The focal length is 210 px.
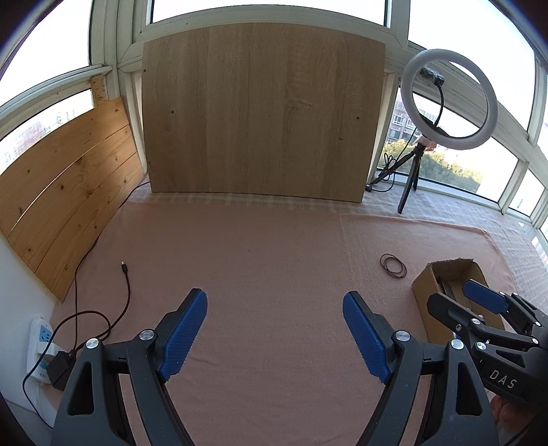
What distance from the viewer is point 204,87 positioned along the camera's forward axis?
0.354 m

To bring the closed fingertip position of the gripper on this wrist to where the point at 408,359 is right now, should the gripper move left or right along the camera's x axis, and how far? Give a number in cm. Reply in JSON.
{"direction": "right", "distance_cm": 4.9}

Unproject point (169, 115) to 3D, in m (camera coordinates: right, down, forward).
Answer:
(-0.243, -0.272, 0.385)

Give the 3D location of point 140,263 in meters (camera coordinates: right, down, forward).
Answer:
(-0.253, 0.056, 0.336)

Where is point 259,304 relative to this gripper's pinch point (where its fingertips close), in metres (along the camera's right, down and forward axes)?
(-0.024, 0.072, 0.173)

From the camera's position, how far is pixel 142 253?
0.353 m

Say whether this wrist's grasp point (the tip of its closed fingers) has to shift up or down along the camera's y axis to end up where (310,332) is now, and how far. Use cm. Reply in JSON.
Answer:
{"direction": "down", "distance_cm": 10.6}

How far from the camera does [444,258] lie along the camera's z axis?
0.378m

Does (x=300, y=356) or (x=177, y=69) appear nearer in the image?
(x=300, y=356)

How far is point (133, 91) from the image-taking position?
383 millimetres

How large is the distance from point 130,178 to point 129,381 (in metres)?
0.517

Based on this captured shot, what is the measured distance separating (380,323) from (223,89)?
1.540 ft

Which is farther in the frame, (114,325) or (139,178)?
(139,178)

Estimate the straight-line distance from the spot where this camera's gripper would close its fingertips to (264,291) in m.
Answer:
0.198

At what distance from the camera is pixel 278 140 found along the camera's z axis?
1.397 feet

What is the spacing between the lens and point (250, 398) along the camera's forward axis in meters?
0.205

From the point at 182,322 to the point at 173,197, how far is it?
47.1 cm

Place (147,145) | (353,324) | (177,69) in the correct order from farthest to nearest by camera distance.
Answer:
(147,145)
(177,69)
(353,324)

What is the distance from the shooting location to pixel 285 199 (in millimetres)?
490

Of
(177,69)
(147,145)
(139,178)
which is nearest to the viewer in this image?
(177,69)

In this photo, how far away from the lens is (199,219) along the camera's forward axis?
428 mm

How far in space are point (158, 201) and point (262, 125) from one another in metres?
0.311

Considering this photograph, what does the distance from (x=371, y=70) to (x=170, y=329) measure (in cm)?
52.3

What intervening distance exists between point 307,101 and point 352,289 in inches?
14.80

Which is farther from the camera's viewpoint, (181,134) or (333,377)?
(181,134)

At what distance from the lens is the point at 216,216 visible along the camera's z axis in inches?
17.21

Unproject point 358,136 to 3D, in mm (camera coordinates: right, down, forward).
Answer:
(186, -217, 408)
